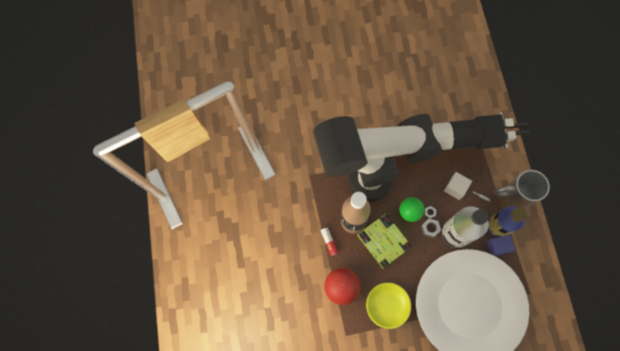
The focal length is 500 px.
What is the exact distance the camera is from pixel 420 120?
113.0 centimetres

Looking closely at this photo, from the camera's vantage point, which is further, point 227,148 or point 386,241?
point 227,148

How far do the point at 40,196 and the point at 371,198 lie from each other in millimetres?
1515

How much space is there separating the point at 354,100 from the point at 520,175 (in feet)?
1.446

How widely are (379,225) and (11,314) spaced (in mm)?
1562

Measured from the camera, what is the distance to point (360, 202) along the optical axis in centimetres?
98.7

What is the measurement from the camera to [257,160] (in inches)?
49.31

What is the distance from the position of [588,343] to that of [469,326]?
0.984 m

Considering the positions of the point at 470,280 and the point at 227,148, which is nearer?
the point at 470,280

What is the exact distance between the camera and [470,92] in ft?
4.243

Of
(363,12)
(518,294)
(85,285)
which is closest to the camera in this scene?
(518,294)

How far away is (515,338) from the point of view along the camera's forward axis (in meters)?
1.106

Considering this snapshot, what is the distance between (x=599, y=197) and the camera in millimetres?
1961

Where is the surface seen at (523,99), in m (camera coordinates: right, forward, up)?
(0.886, 2.087, 0.317)

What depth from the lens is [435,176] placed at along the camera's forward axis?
1.233 metres

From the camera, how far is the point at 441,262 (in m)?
1.157

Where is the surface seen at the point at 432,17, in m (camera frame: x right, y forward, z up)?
(0.331, 1.357, 0.426)
